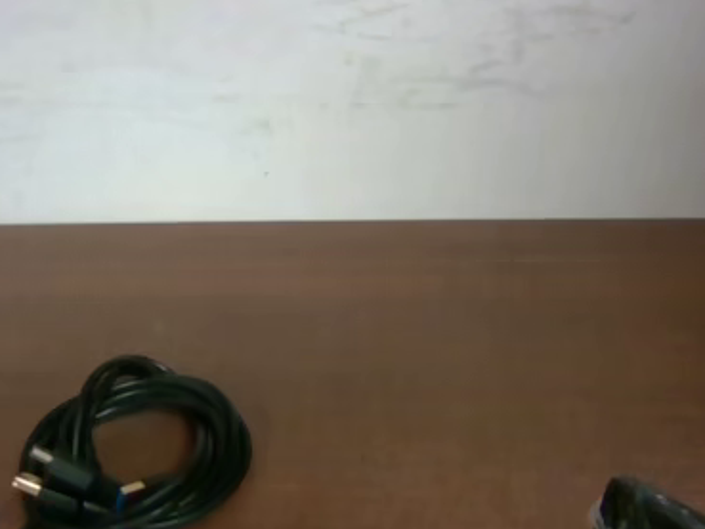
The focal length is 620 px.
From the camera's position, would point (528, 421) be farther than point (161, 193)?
No

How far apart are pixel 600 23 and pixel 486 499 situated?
0.425 meters

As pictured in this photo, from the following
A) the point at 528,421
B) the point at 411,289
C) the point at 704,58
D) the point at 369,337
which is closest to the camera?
the point at 528,421

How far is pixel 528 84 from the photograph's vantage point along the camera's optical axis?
1.895 feet

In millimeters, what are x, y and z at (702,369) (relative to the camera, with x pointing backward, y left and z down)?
(-419, -225, 69)

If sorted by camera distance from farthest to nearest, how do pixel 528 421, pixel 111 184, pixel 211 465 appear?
pixel 111 184
pixel 528 421
pixel 211 465

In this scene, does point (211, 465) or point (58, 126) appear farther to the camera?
point (58, 126)

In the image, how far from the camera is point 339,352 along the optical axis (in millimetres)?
433

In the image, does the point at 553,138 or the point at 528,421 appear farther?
the point at 553,138

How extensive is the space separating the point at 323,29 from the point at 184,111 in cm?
15.2

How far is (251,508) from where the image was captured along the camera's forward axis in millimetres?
308

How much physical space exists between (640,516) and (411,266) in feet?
1.527

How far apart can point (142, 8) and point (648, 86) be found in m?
0.454

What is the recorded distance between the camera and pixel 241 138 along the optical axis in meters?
0.601

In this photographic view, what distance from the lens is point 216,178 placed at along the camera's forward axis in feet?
2.032

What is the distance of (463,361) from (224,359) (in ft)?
0.537

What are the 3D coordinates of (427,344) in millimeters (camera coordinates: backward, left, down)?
(-444, -52, 57)

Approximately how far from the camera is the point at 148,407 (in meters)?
0.379

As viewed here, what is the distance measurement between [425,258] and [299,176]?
6.06 inches

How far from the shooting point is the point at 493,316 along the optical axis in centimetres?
47.6

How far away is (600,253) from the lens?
1.875 ft

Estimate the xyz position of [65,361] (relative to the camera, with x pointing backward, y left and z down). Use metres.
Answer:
(-0.422, 0.204, 0.069)

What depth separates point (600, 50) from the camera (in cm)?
56.4
